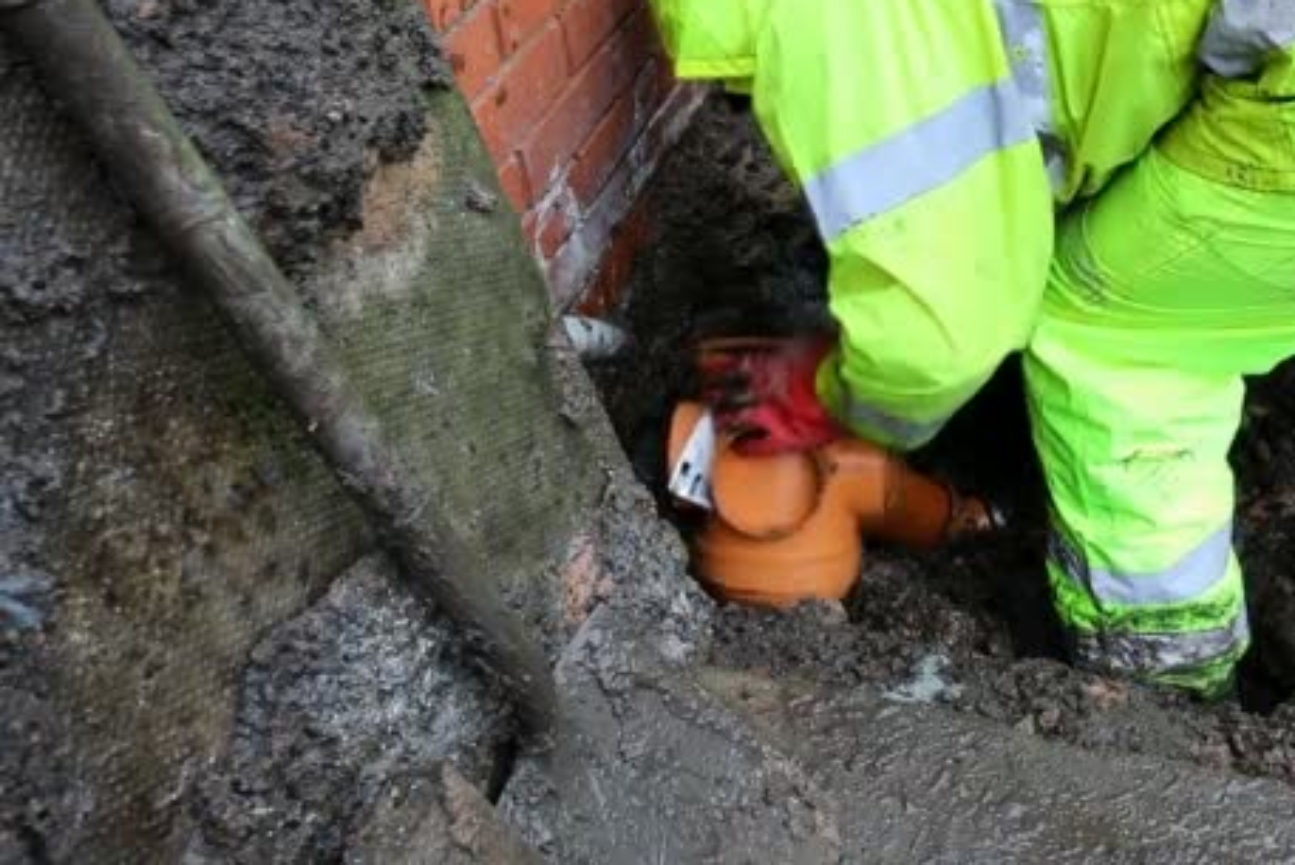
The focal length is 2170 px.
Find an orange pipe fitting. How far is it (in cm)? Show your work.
Position in the image: (811, 514)
Endpoints: (707, 520), (993, 511)
Size in pixels = √((993 − 707)² + (520 − 511)²) = 286 px
Real size ≈ 28.0 cm
Distance = focal length × real size ÷ size in pixels = 2170 × 28.0 ÷ 286 = 212.4 cm
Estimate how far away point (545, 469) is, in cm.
173.1
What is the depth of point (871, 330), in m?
1.844
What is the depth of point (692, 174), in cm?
235.4
